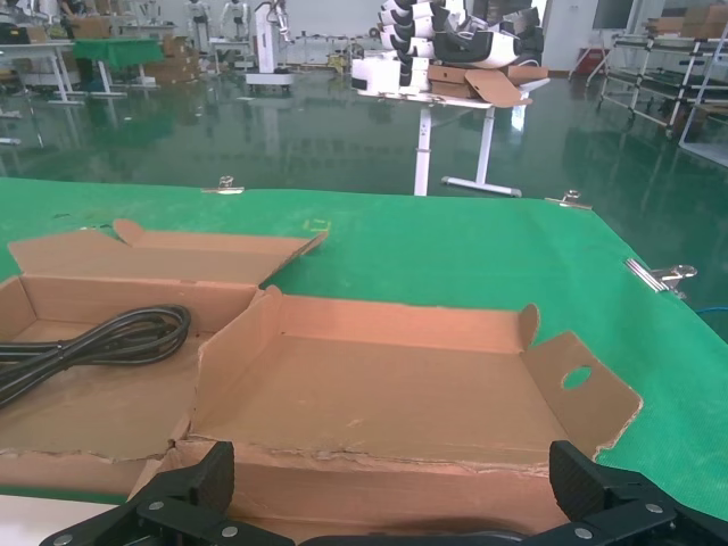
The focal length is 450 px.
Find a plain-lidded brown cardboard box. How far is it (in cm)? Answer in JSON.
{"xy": [370, 415], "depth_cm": 30.0}
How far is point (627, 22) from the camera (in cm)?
466.8
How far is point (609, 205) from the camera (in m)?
2.349
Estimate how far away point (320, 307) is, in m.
0.434
